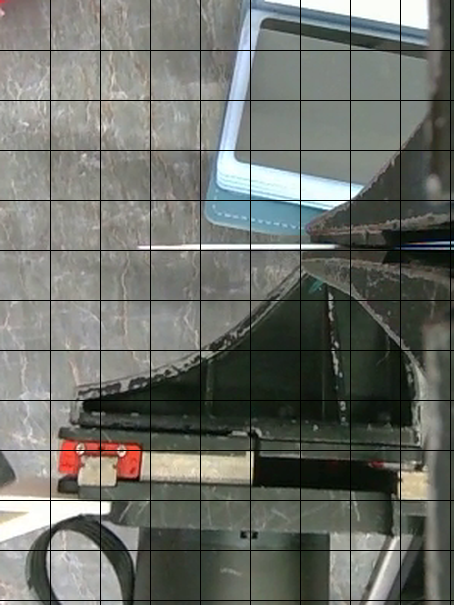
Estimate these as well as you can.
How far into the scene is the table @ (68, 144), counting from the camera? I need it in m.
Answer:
About 0.253 meters.
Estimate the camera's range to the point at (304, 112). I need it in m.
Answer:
About 0.211 meters.
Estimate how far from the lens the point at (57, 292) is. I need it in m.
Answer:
About 0.293 meters.
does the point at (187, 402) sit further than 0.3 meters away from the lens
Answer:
No.
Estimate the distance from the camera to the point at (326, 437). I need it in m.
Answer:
About 0.170 meters.
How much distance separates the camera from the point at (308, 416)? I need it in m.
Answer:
About 0.184 meters.
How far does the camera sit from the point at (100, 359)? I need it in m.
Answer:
About 0.311 meters.
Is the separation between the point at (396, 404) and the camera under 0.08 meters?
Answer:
No.
